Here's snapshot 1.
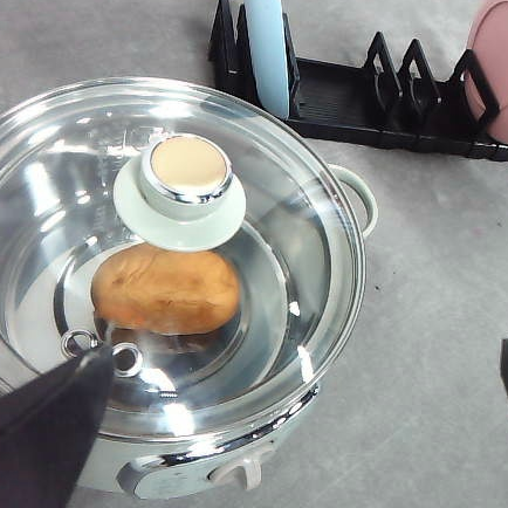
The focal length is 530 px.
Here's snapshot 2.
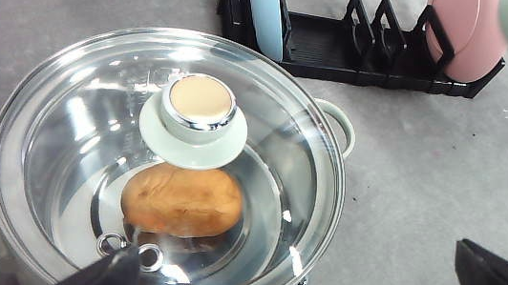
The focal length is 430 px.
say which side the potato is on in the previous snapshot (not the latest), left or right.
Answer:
left
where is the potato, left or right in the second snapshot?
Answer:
left
